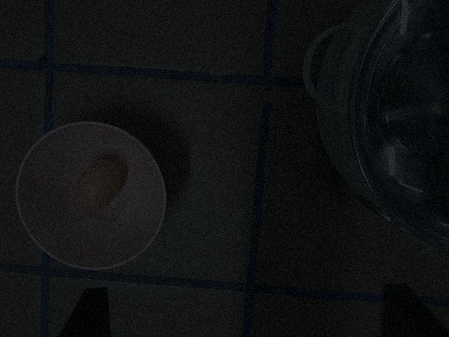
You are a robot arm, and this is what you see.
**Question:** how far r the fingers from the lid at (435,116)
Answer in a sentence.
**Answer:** Distance is 36.6 cm.

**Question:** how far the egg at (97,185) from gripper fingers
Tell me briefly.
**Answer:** About 34.1 cm.

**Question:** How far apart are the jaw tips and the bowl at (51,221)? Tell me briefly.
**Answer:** roughly 36.0 cm

